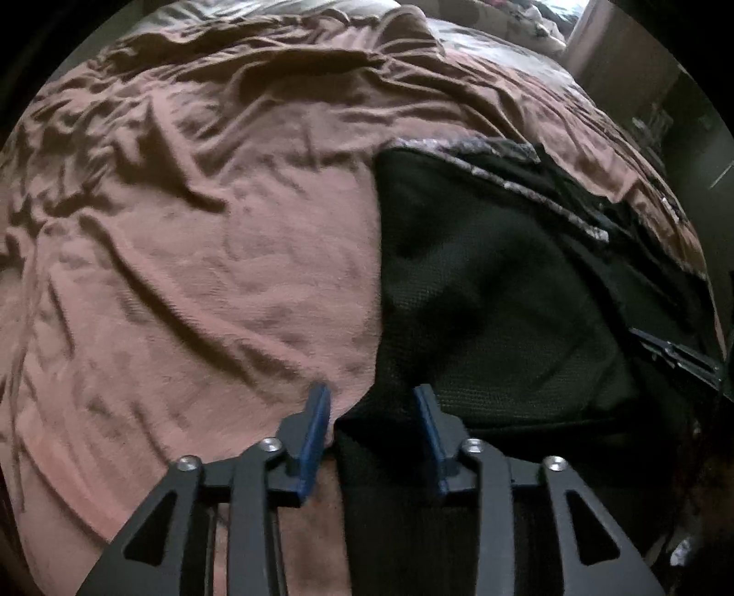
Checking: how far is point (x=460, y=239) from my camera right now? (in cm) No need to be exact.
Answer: 17 cm
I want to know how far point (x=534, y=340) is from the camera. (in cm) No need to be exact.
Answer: 15 cm
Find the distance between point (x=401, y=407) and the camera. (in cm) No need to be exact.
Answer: 12 cm
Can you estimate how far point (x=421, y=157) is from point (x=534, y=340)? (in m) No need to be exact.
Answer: 0.15 m
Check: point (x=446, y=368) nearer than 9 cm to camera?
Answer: Nope
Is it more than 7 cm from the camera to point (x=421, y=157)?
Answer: Yep
